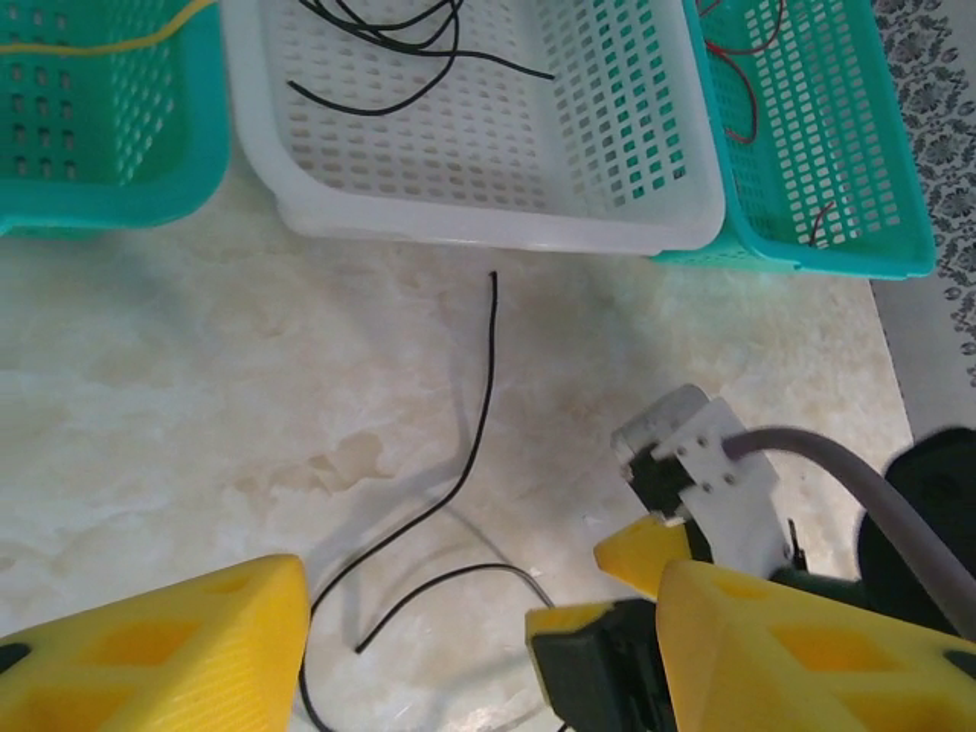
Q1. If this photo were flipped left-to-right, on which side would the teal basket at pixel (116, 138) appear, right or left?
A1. right

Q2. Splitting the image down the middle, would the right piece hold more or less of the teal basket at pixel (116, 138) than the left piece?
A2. less

